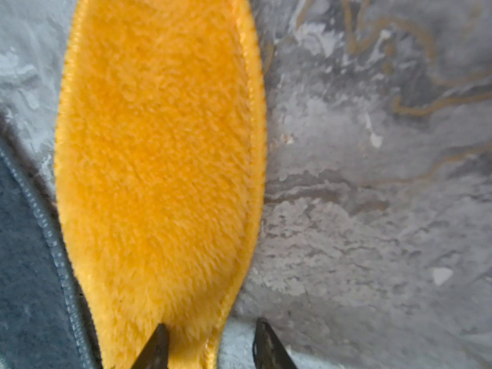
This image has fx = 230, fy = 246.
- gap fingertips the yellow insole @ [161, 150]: 7.2 cm
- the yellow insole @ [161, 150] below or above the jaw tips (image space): above
